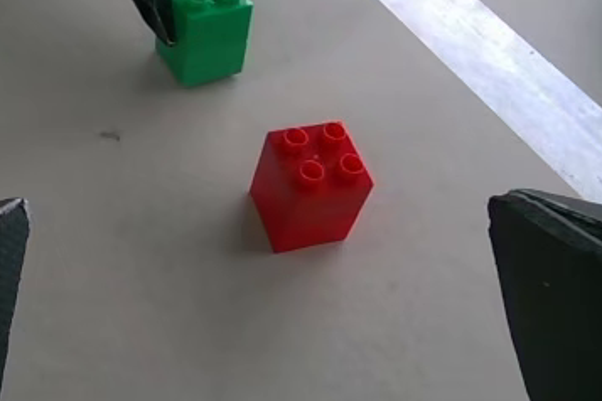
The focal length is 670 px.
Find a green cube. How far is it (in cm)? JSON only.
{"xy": [211, 7], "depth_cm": 26.8}
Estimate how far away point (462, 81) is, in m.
0.318
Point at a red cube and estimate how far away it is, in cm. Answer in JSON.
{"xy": [312, 184], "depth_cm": 22.0}
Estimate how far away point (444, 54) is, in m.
0.330
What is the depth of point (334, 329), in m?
0.227
